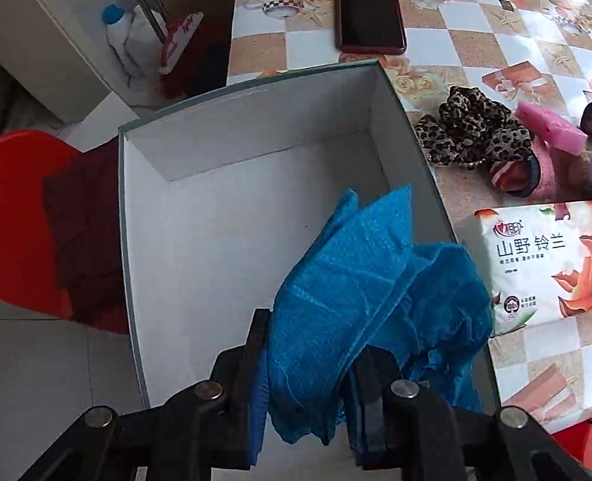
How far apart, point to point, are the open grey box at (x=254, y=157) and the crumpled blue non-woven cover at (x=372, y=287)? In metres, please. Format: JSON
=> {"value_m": 0.258}
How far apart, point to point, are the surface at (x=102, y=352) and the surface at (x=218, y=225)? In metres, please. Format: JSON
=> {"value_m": 0.775}
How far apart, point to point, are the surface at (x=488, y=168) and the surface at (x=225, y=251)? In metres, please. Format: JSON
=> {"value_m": 0.259}
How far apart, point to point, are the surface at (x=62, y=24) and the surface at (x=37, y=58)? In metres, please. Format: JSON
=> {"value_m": 0.152}
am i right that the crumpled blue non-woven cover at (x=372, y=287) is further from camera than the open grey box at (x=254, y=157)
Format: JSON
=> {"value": false}
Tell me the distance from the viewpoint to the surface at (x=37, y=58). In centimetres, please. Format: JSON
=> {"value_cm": 73.9}
